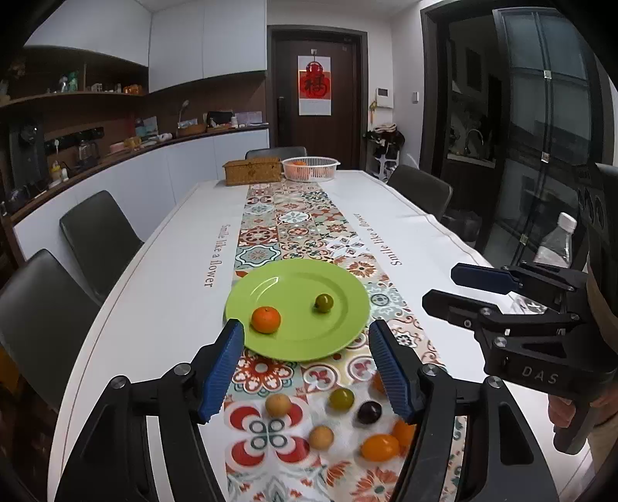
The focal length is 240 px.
which nearer the spot at pixel 228,139 or the spot at pixel 103,280 = The spot at pixel 103,280.
range offset the spot at pixel 502,222 behind the spot at pixel 128,291 = 693mm.
farther from camera (the spot at pixel 156,224 vs the spot at pixel 252,421) = The spot at pixel 156,224.
the spot at pixel 300,267 depth from viewpoint = 436mm.
point-to-point distance the spot at pixel 156,224–the spot at pixel 502,222 = 2325mm.
